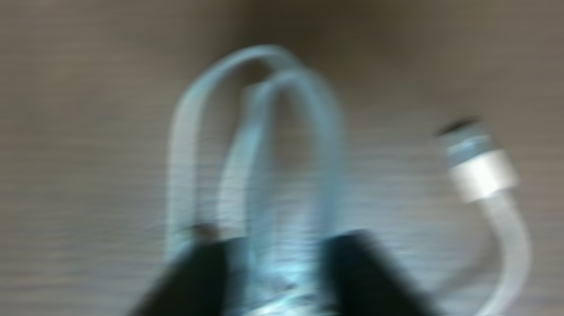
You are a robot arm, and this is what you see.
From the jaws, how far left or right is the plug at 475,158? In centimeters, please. right 7.8 cm
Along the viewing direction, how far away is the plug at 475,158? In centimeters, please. 16.9 cm
